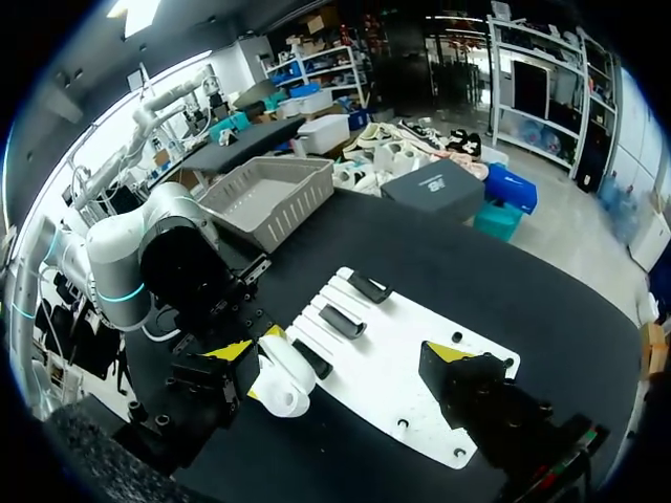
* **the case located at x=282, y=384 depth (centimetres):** 12.1
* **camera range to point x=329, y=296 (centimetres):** 32.0
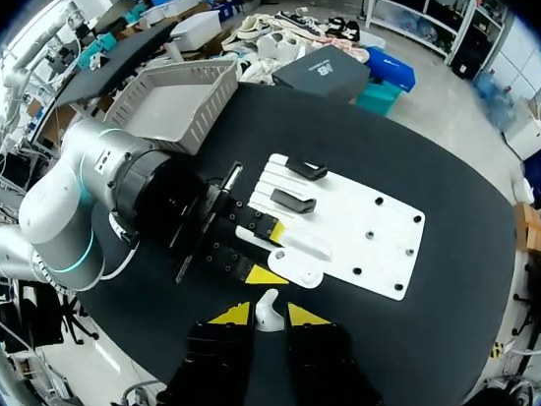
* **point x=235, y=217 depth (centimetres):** 19.2
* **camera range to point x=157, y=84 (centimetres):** 49.9
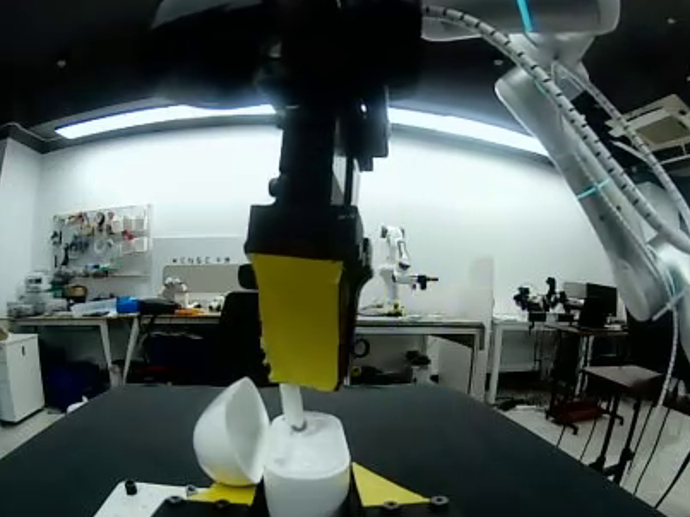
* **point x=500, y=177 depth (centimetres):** 350.8
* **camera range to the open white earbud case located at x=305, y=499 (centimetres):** 8.5
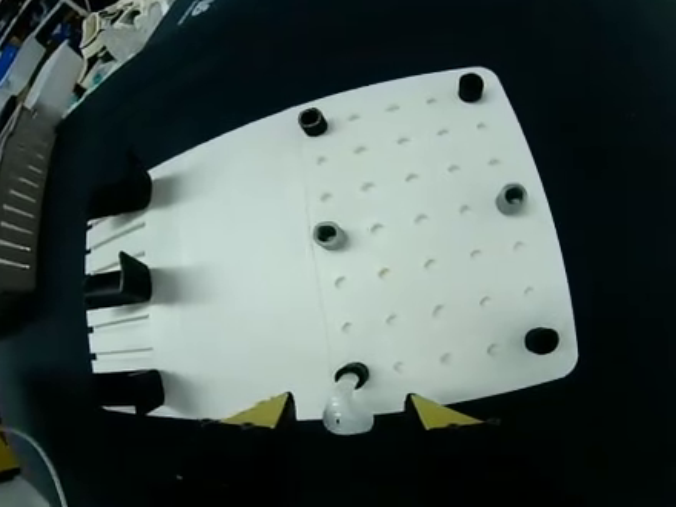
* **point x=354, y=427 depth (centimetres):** 9.9
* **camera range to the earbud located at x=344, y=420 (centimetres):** 9.9
